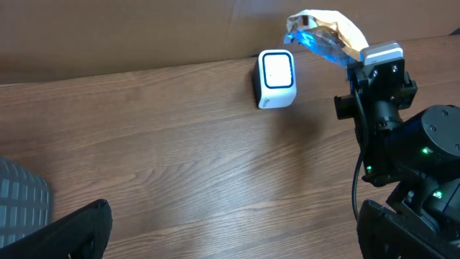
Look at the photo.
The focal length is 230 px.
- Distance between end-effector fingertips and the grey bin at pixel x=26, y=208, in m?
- About 0.420 meters straight-line.
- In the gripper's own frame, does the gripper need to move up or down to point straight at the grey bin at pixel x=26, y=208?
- Shift down.
